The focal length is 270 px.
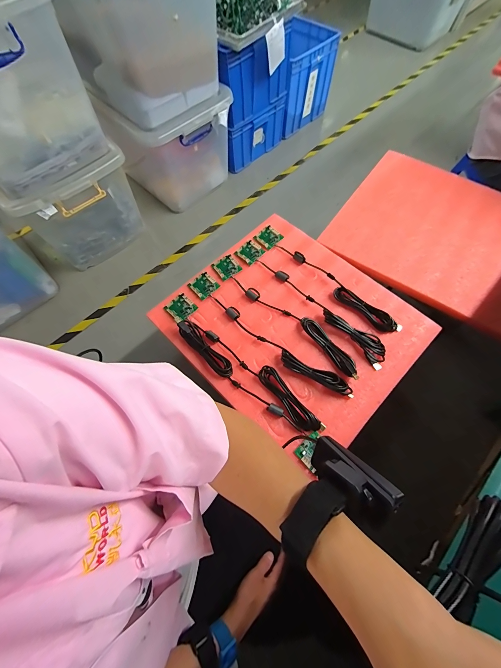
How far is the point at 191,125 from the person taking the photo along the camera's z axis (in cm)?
111.4

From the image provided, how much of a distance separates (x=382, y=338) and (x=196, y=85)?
121.6 centimetres

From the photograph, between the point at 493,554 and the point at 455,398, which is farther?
the point at 455,398

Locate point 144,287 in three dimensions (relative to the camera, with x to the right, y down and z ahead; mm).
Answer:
(-500, -219, 1251)

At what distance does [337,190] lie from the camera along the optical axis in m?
1.502

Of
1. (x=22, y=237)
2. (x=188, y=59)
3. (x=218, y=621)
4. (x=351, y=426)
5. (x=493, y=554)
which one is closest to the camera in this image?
(x=493, y=554)

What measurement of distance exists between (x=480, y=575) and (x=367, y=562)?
0.090 m

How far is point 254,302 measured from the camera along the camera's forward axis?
62.5 centimetres

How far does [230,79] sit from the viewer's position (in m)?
1.185

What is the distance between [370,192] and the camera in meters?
0.754

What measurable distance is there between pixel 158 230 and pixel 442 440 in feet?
5.177

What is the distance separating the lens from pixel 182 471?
0.724 feet

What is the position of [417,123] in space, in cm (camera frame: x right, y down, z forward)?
(101.5, -127.8, 161.1)

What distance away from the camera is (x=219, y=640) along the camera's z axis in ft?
1.117

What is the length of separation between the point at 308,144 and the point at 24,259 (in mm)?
1845

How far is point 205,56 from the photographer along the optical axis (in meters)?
1.005

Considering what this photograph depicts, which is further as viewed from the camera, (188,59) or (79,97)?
(188,59)

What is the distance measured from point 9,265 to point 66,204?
0.338 metres

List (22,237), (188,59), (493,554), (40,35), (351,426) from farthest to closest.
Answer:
1. (22,237)
2. (188,59)
3. (40,35)
4. (351,426)
5. (493,554)

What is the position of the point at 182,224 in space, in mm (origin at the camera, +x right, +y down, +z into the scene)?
(-395, -632, 1542)

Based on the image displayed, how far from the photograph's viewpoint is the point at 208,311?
619 mm

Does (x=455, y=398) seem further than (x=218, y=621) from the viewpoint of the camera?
Yes

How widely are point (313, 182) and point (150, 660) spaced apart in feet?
5.847
